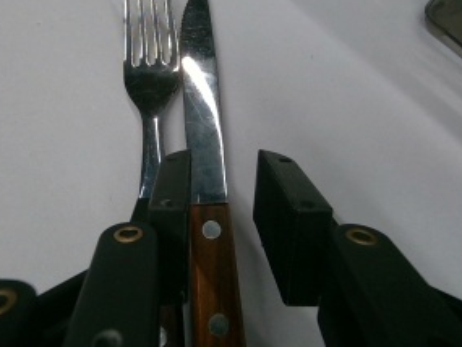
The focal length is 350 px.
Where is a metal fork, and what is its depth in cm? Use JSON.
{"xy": [149, 59], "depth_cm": 14.9}
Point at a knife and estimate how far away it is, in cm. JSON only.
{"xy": [214, 291], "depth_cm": 8.7}
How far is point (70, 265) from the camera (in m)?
0.12
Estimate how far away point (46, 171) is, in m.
0.13
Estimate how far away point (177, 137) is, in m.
0.14
